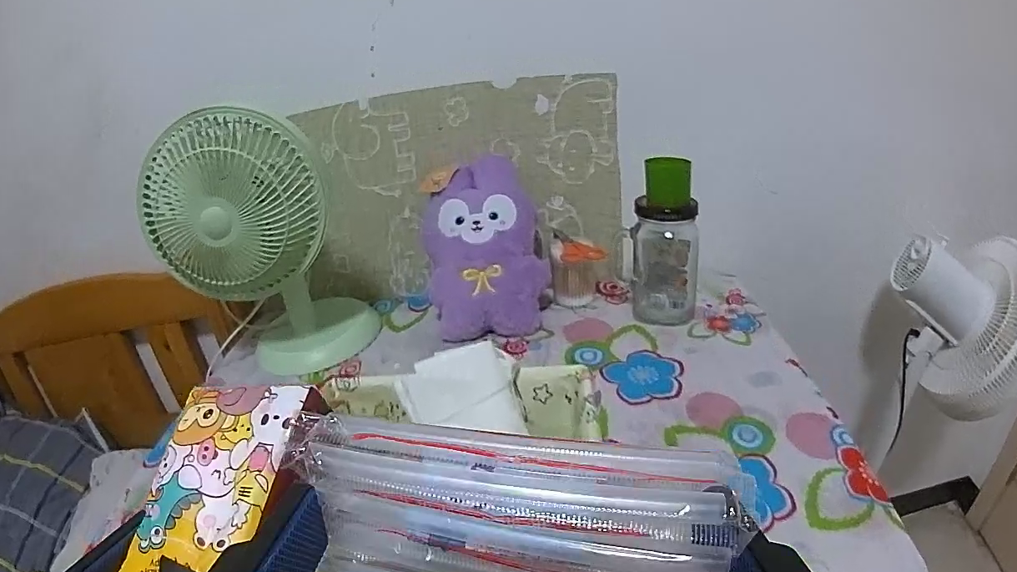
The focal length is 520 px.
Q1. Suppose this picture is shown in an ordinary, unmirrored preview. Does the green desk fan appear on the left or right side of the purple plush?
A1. Left.

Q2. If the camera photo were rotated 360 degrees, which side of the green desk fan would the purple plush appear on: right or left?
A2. Right.

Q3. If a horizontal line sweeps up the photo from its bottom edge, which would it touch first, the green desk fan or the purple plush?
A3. The purple plush.

